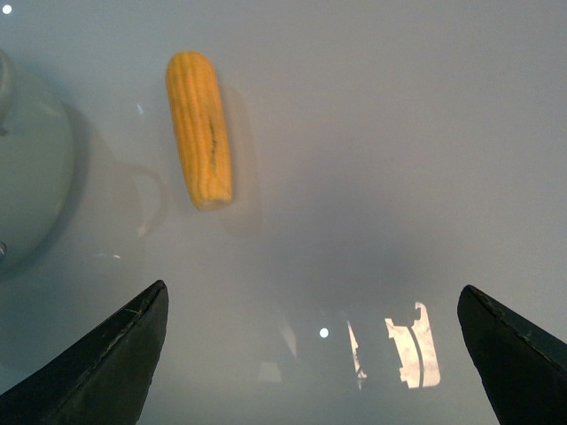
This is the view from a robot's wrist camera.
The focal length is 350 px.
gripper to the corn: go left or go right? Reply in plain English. The corn? left.
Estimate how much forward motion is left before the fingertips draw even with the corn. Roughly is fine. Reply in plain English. Approx. 25 centimetres.
